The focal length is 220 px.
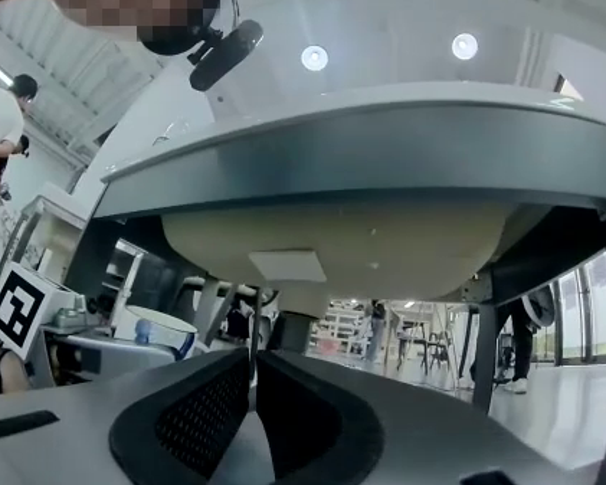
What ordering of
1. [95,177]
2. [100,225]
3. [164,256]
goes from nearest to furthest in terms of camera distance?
[100,225], [164,256], [95,177]

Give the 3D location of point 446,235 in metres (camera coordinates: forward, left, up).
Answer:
(0.181, -0.127, 0.006)

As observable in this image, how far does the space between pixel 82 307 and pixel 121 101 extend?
3088mm

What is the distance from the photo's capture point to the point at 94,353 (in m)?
0.108

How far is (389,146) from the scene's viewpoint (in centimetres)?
13.5

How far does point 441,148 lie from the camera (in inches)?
4.86

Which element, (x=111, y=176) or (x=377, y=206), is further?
(x=111, y=176)

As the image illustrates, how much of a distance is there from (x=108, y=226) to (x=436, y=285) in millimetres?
486

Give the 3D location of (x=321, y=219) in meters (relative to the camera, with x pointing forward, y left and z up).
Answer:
(0.207, -0.018, 0.022)

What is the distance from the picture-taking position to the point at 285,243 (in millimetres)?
222

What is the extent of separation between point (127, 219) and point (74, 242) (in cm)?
47.8

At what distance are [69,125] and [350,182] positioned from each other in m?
4.558

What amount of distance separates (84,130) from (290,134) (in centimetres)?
421.2

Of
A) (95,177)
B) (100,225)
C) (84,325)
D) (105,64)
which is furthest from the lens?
(105,64)

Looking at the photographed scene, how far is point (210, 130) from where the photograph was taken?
20.1 cm

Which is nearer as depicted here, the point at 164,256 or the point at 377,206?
the point at 377,206

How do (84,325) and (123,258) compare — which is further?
(123,258)

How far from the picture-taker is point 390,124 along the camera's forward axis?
14.2 centimetres

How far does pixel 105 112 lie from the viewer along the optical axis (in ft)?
6.131

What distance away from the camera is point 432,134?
0.129 metres

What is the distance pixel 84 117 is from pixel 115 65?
1232 millimetres

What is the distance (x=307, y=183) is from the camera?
14.2 centimetres

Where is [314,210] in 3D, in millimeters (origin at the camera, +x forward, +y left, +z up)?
(208, -11, 30)
